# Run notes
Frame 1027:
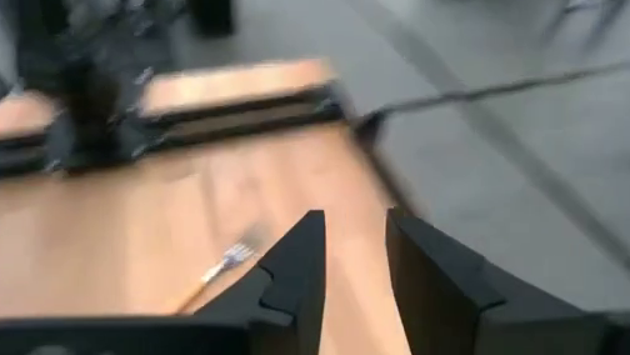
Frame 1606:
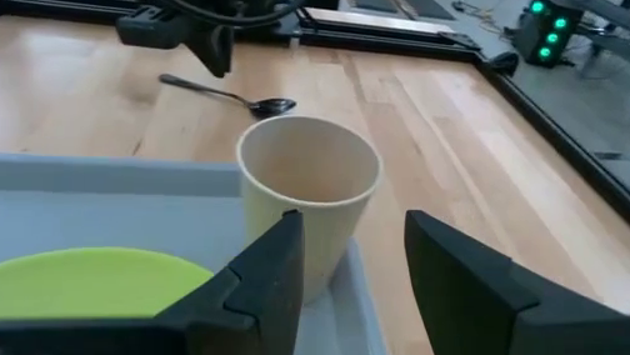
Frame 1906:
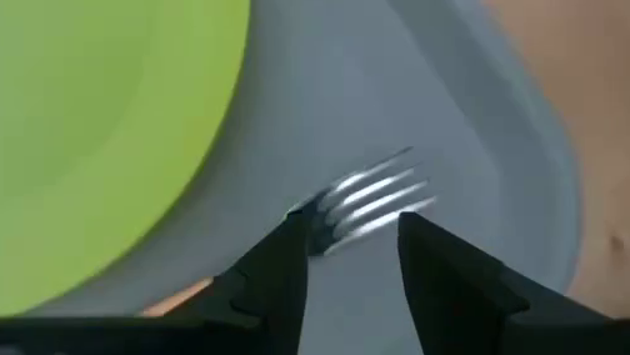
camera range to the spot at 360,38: 16.2 cm
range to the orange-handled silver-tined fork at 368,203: 16.2 cm
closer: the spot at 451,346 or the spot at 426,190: the spot at 451,346
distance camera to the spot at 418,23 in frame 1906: 15.9 cm
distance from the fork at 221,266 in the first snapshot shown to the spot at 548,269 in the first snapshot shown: 143.6 cm
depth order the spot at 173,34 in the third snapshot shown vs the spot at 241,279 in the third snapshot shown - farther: the spot at 173,34 in the third snapshot shown
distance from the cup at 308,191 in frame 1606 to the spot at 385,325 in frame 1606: 10.4 cm
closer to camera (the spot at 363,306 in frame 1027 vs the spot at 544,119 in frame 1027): the spot at 363,306 in frame 1027
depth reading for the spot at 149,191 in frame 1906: 14.5 cm
